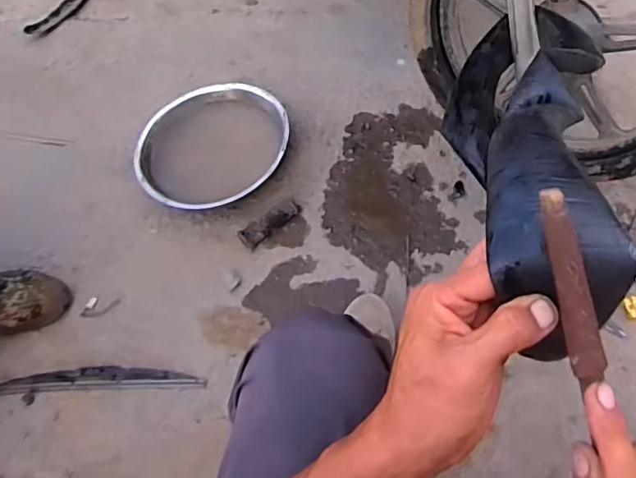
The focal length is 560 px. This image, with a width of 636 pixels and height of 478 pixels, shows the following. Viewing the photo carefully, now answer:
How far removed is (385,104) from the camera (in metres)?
1.160

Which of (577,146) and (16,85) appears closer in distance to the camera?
(577,146)

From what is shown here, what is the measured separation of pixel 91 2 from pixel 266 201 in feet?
2.604

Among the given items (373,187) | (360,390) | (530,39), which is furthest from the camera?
(373,187)

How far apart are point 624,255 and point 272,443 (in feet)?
0.872

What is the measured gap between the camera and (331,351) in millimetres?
412

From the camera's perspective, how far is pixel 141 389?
0.978 m

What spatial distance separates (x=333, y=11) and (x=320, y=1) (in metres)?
0.050

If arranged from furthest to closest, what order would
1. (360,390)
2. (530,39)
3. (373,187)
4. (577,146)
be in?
(373,187) > (577,146) > (530,39) > (360,390)

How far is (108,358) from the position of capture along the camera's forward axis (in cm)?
101.6

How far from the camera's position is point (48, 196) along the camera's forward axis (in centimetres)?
118.6

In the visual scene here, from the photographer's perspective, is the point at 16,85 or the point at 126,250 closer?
the point at 126,250

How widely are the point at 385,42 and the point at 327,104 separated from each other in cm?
21.3

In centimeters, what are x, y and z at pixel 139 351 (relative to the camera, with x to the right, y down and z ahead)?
(-27.6, 17.4, 101.1)

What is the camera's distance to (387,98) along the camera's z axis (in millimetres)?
1162

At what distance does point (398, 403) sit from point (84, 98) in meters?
1.162

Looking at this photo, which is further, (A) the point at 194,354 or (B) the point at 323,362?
(A) the point at 194,354

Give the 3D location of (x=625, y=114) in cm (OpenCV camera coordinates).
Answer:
(68.1, -27.2, 111.0)

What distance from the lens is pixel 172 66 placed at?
1285 millimetres

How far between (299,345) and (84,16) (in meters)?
1.303

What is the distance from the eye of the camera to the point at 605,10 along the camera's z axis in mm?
1202

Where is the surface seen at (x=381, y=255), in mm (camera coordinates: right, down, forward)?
(119, 27, 1011)

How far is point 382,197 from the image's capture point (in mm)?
1060
